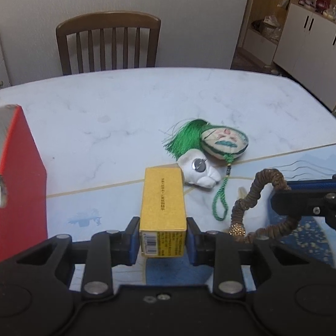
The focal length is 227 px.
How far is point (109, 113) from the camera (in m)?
0.33
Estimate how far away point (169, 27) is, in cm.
92.8
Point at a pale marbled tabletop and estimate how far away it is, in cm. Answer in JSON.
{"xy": [114, 107], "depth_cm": 34.4}
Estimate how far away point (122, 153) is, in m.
0.28
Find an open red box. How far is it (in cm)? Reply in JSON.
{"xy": [22, 180], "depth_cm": 16.1}
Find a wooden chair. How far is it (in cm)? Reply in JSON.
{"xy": [108, 19], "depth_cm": 73.4}
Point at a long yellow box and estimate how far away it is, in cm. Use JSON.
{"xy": [163, 205], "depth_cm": 13.5}
